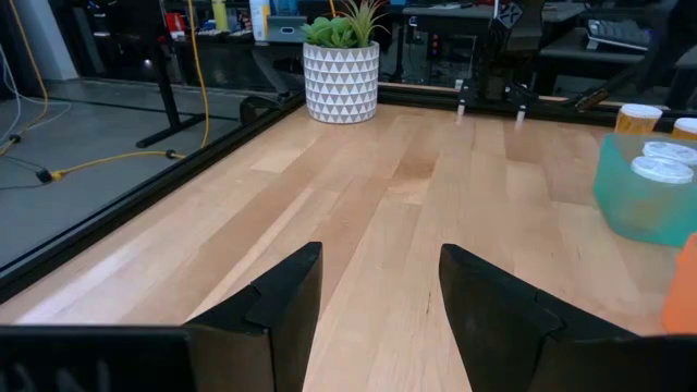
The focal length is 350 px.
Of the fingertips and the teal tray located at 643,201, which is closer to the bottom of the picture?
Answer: The fingertips are closer to the bottom edge than the teal tray located at 643,201.
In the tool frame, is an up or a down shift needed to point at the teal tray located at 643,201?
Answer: It's down.
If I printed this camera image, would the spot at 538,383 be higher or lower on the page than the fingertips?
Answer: The spot at 538,383 is lower in the camera image.
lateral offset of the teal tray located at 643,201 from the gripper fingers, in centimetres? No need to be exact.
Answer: 26 centimetres right or so.
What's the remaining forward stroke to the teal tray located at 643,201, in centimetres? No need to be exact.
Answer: 21 centimetres.
